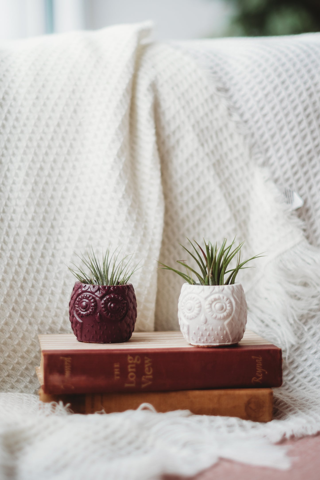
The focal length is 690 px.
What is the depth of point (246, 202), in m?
0.765
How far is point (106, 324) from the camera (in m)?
0.638
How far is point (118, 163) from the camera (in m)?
0.718
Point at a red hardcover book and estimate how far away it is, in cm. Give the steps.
Position in the image: (156, 363)
Edges: (41, 365), (280, 363)
Size in pixels = sqrt((280 - 41)^2 + (365 - 363)^2) = 239 px
Physical size: about 21.0 cm
Distance from the camera = focal length * physical size / size in pixels = 690 * 21.0 / 239 = 60.6 cm
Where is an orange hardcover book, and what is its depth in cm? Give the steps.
Position in the image: (177, 401)
Edges: (41, 400), (271, 403)
Size in pixels = sqrt((271 - 41)^2 + (403 - 400)^2) = 230 px
Physical size: about 20.3 cm
Distance from the camera = focal length * physical size / size in pixels = 690 * 20.3 / 230 = 60.9 cm
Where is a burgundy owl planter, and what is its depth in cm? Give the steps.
Position in the image: (102, 312)
Edges: (69, 311), (136, 314)
Size in pixels = sqrt((136 - 69)^2 + (314 - 311)^2) = 67 px
Physical size: about 6.2 cm
Distance from the camera = focal length * physical size / size in pixels = 690 * 6.2 / 67 = 63.9 cm
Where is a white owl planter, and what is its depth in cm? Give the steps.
Position in the image: (212, 314)
Edges: (178, 313), (246, 315)
Size in pixels = sqrt((246 - 178)^2 + (315 - 313)^2) = 68 px
Physical size: about 6.2 cm
Distance from the camera = focal length * physical size / size in pixels = 690 * 6.2 / 68 = 62.9 cm
